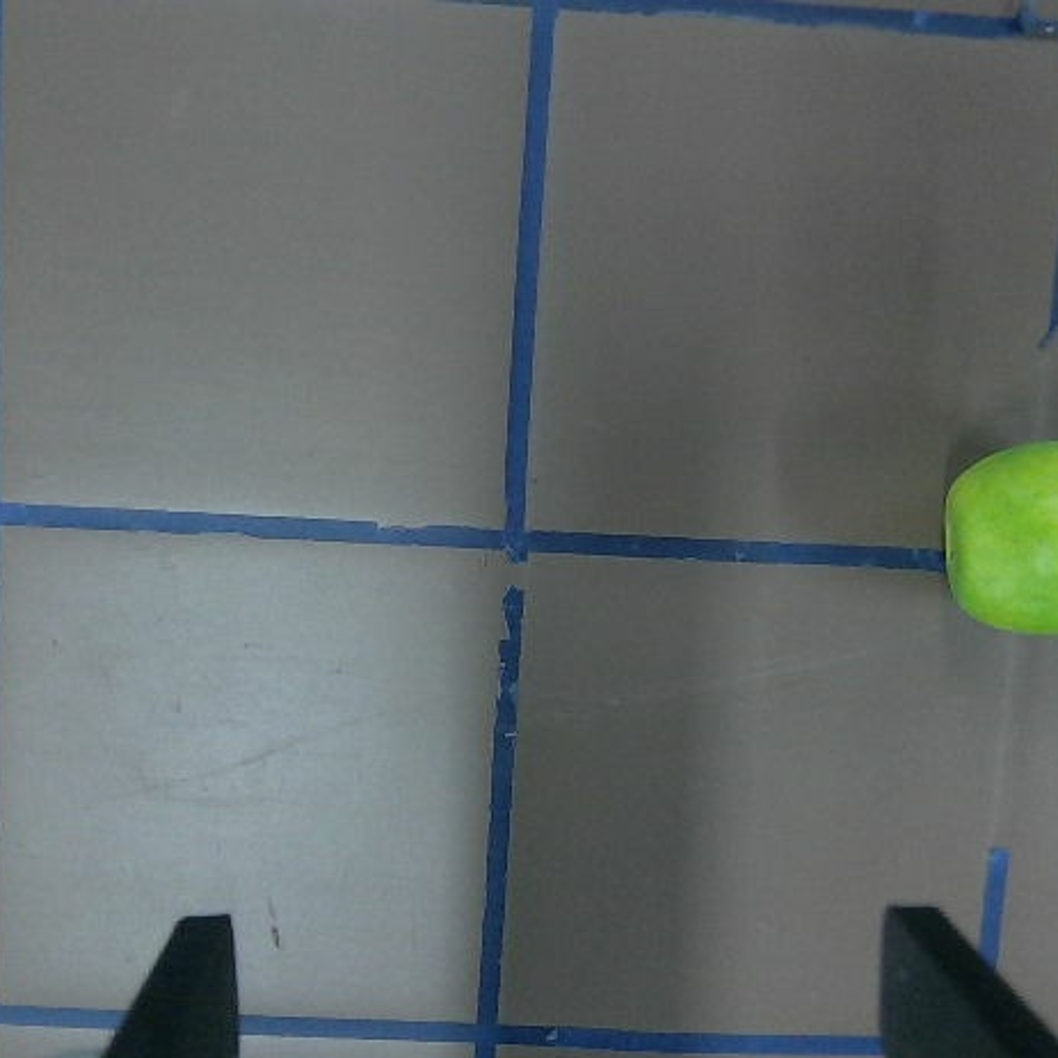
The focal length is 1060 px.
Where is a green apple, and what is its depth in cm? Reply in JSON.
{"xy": [1047, 535], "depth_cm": 43.2}
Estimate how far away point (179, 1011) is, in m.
0.120
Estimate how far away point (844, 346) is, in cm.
48.1
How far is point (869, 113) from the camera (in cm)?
47.1
